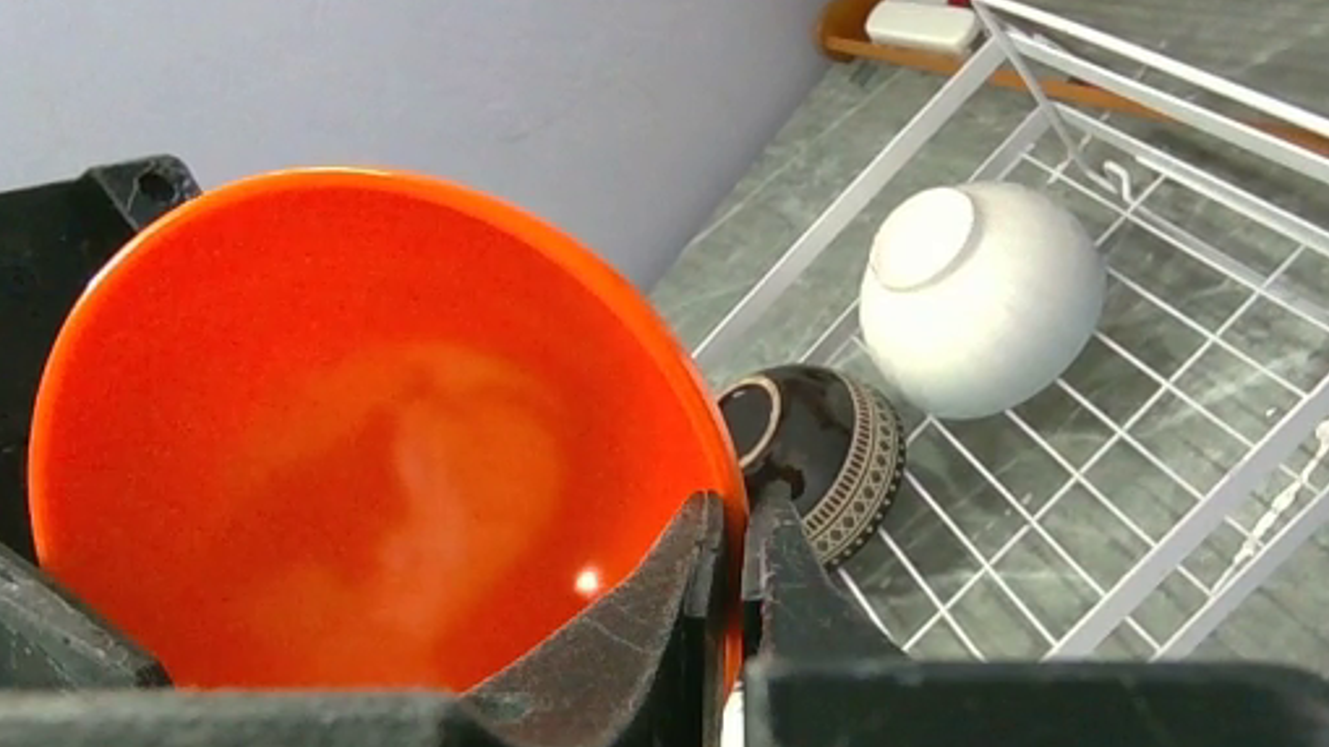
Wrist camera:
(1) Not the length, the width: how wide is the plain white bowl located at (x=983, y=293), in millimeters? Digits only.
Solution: 109
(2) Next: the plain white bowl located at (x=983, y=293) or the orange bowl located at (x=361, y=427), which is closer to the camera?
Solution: orange bowl
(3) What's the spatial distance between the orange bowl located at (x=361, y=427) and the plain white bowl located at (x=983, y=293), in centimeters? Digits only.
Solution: 30.9
